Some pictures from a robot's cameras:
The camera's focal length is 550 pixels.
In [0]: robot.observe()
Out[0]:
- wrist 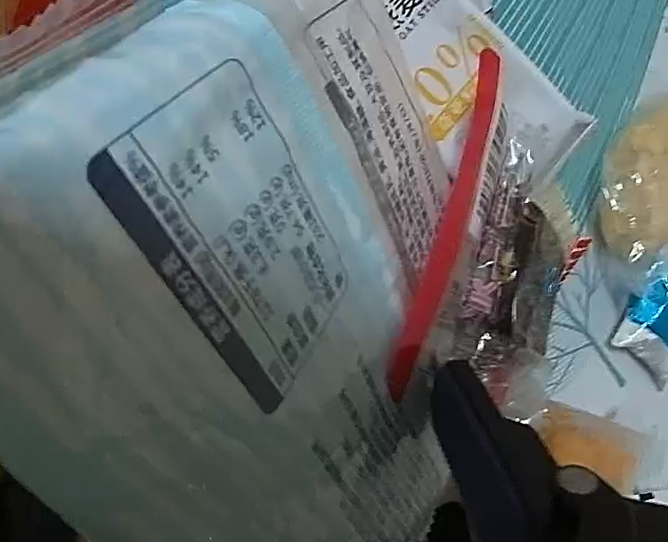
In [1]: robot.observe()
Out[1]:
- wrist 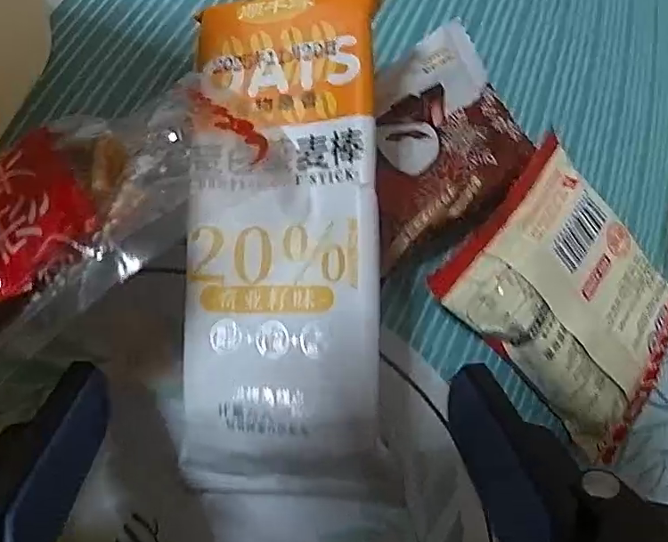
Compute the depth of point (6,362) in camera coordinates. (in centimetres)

Roughly 8.7 cm.

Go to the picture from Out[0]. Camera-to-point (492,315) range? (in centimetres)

Roughly 13.6 cm.

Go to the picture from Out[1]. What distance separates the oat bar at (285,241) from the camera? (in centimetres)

Roughly 11.3 cm.

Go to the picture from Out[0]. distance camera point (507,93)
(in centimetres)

Roughly 15.1 cm.

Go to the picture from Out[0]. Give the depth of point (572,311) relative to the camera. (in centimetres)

Roughly 22.8 cm.

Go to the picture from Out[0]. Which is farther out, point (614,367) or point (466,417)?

Point (614,367).

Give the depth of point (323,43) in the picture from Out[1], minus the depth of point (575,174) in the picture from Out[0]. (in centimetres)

-11.3 cm.

